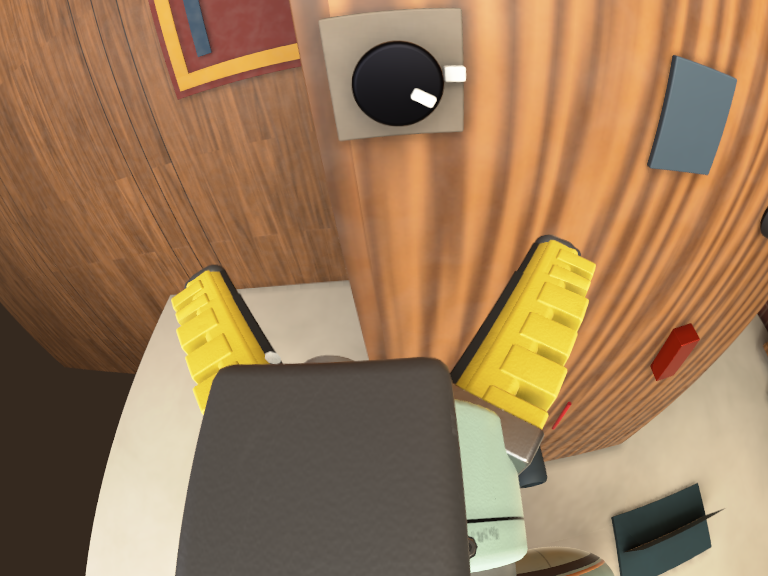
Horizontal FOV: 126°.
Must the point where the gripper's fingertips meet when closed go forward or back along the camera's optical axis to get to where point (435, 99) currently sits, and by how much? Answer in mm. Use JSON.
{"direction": "forward", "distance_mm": 68}

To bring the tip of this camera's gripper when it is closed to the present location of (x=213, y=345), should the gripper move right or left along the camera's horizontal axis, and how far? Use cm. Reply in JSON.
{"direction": "left", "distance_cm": 4.8}

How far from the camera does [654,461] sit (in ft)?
3.192

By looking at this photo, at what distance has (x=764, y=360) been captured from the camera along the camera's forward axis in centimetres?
109.0

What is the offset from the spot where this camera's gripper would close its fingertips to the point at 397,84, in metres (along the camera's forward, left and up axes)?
(0.064, -0.011, 0.124)

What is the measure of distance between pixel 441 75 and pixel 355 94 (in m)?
0.056

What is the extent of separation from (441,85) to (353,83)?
56 mm

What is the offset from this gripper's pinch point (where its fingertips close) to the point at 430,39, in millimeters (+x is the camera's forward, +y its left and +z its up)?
(69, -35, 169)

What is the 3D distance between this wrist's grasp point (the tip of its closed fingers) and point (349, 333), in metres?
1.491

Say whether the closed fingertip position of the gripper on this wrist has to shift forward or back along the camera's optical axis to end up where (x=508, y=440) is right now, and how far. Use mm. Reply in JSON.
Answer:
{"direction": "back", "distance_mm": 65}

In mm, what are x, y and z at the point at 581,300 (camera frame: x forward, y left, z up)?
(90, -57, -4)

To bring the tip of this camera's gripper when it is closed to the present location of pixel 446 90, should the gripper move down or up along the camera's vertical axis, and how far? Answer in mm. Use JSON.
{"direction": "up", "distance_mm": 143}

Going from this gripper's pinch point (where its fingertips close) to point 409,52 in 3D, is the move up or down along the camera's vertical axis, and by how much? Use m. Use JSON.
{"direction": "up", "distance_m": 0.139}

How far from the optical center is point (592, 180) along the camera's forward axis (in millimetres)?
287

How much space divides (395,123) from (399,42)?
56 millimetres

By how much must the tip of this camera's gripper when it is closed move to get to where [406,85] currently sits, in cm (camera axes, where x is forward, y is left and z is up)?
(6.4, -1.7, 12.4)

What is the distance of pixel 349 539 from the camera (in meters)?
0.027

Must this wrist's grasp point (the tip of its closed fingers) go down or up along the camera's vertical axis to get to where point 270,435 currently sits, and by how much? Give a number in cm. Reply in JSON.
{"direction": "down", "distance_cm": 2.0}

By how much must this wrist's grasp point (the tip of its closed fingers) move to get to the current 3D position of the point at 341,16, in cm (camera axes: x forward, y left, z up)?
(5.6, 2.7, 18.2)

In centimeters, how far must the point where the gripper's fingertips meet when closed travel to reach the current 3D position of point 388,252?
23.0
